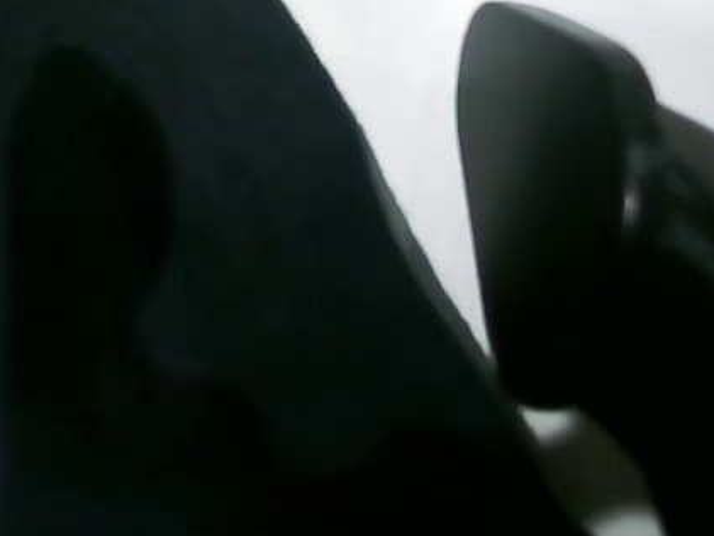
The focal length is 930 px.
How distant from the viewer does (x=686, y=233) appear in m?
0.069

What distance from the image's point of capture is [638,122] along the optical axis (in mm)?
73

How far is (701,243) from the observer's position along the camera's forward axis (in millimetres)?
69

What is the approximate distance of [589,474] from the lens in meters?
0.107

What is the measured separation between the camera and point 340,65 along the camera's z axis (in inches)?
4.95
